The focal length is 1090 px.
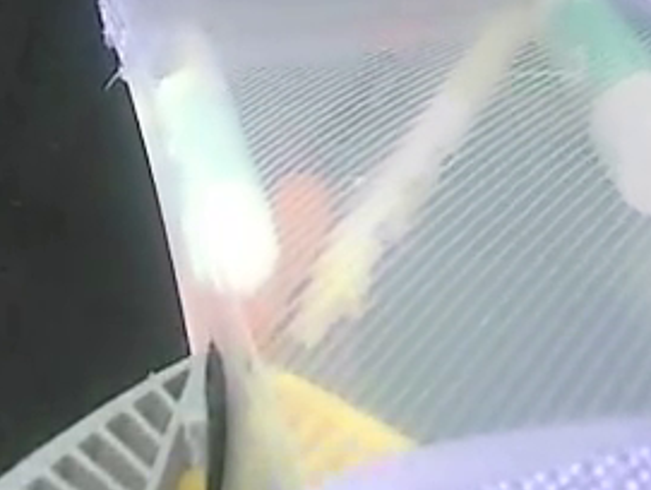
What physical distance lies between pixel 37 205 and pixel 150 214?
26 mm

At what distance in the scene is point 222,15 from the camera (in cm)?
24.3

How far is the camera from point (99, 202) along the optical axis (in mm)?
260

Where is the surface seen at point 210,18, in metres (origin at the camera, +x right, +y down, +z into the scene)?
(-0.026, -0.051, 0.242)

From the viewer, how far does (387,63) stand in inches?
9.53

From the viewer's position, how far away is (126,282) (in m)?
0.262

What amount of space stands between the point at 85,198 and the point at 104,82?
0.092 feet

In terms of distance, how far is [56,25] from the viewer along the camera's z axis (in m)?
0.259

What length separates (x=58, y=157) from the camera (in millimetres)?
259

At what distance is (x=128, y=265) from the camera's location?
0.261 metres

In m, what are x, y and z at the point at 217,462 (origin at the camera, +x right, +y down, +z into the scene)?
(-0.013, 0.026, 0.130)

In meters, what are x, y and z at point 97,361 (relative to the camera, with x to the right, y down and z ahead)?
(-0.054, 0.028, 0.262)

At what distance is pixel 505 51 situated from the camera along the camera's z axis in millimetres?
246

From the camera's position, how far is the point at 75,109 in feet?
0.851
